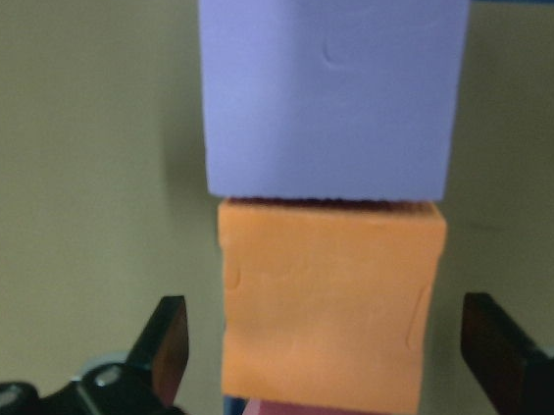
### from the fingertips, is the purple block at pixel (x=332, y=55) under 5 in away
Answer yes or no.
Yes.

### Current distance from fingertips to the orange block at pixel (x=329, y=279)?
4.3 cm.

